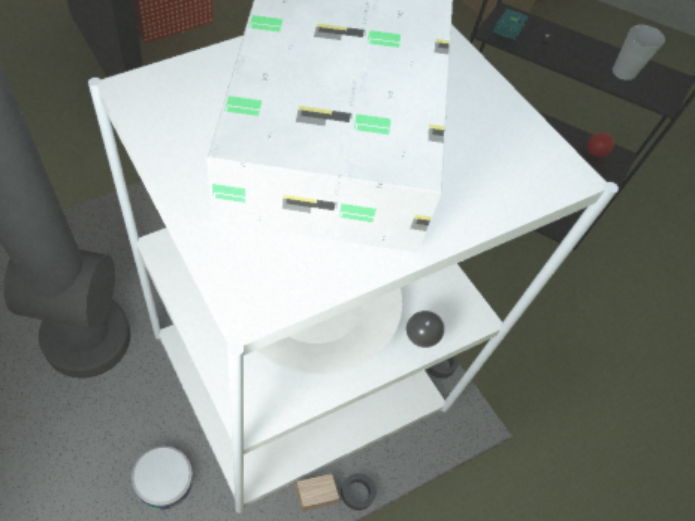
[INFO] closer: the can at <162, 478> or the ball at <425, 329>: the ball
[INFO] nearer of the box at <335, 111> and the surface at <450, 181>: the box at <335, 111>
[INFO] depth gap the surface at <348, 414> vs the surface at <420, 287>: 0.155 m
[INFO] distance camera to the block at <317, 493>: 0.878 m
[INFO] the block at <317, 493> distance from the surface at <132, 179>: 1.482 m
